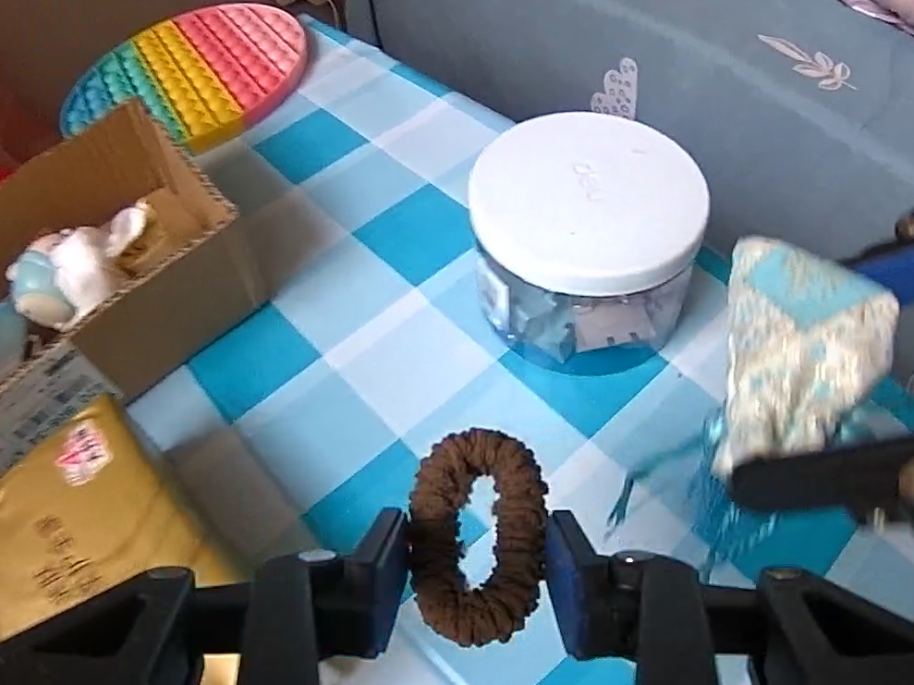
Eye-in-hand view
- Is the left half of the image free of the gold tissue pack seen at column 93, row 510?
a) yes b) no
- b
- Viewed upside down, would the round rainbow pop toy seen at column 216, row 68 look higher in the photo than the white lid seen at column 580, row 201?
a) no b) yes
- a
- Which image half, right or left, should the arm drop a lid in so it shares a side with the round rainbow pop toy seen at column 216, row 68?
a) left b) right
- a
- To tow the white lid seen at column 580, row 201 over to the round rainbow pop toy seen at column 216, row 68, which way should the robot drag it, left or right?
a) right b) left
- b
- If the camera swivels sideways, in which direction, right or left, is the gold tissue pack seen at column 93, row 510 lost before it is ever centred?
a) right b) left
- a
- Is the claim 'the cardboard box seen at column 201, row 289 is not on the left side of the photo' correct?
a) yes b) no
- b
